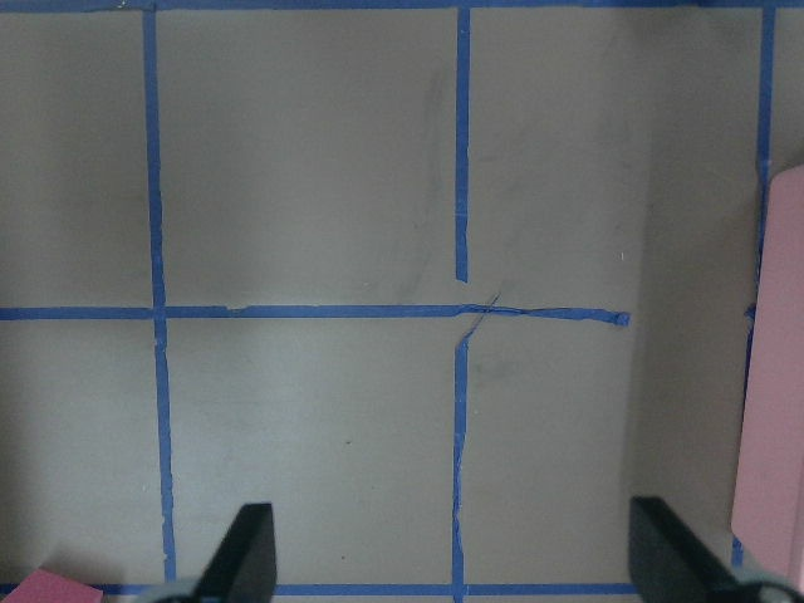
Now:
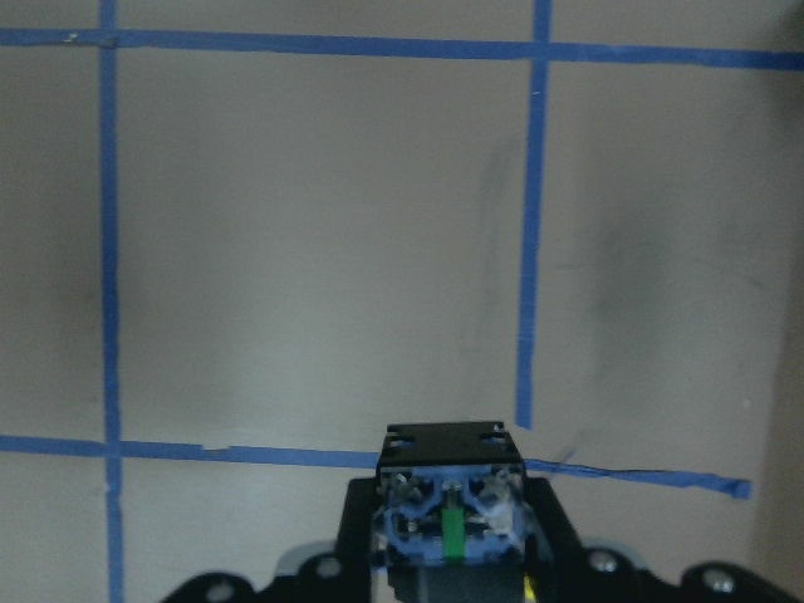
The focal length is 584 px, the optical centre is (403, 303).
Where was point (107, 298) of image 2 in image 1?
[151, 198]
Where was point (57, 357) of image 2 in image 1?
[114, 245]
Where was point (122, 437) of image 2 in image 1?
[166, 303]
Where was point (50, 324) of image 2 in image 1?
[109, 220]
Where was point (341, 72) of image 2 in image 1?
[316, 22]
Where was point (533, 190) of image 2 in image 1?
[460, 104]
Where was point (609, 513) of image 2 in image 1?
[529, 342]
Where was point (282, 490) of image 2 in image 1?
[287, 337]
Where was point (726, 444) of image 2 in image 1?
[611, 286]
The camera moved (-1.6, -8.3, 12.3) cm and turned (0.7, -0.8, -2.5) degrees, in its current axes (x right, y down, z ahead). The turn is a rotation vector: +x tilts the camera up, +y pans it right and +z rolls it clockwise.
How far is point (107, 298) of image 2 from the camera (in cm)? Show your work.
In image 1: (151, 198)
Lens distortion: small
With the camera's turn undone = (151, 198) rotated by (-0.7, 0.8, 2.5) degrees = (166, 195)
Shift in y = 195 − 298 = -103 px
Pixels from centre = 195 − 303 = -108 px
Depth = (focal length × move down − pixels from centre × move ahead) ÷ shift = (584 × (-8.3) − (-108) × 12.3) ÷ (-103) = (-4847.2 − (-1328.4)) ÷ (-103) = -3518.8 ÷ (-103) = 34.2 cm
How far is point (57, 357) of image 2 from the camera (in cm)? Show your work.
In image 1: (114, 245)
Lens distortion: small
With the camera's turn undone = (114, 245) rotated by (-0.7, 0.8, 2.5) degrees = (127, 240)
Shift in y = 240 − 357 = -117 px
Pixels from centre = 240 − 303 = -63 px
Depth = (focal length × move down − pixels from centre × move ahead) ÷ shift = (584 × (-8.3) − (-63) × 12.3) ÷ (-117) = (-4847.2 − (-774.9)) ÷ (-117) = -4072.3 ÷ (-117) = 34.8 cm
